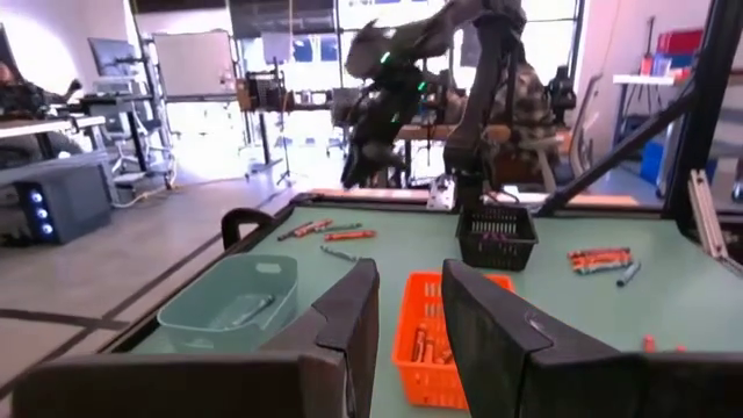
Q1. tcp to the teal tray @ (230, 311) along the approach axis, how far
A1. Roughly 304 millimeters.

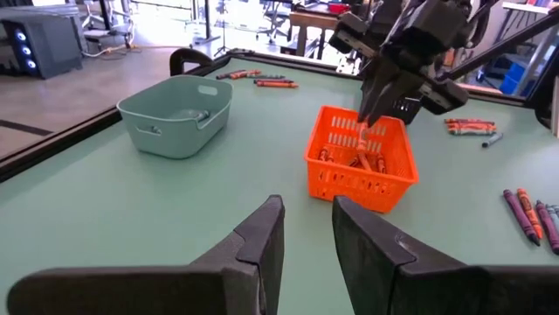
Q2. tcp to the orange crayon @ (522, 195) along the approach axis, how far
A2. Roughly 230 millimeters.

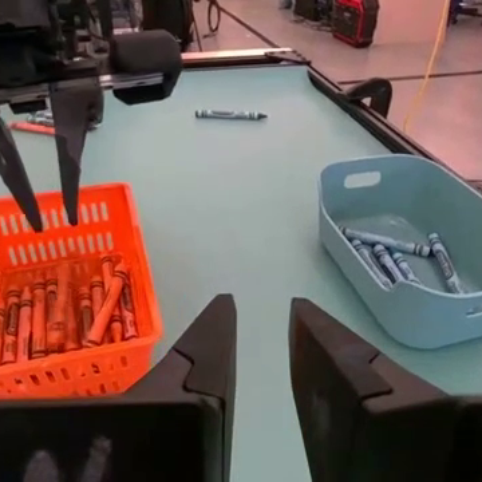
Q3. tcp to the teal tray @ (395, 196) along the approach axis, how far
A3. Roughly 259 millimeters.

